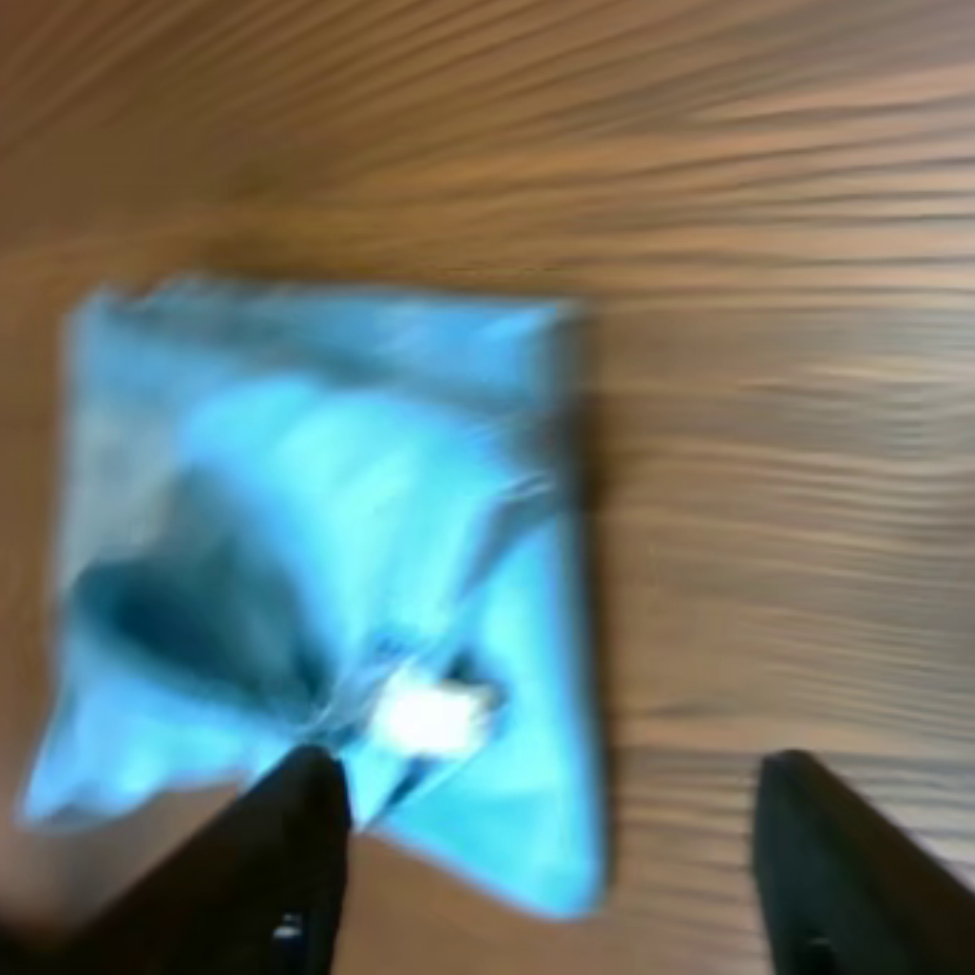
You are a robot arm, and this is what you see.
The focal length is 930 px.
depth from camera for the cloth seen at column 323, row 543
Report lengths in inches. Answer in JSON.
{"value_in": 11.7}
Determine the left-right offset of the cloth seen at column 323, row 543 from the fingertips. Report lengths in inches. Answer in JSON. Count left as positive.
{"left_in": 2.9}
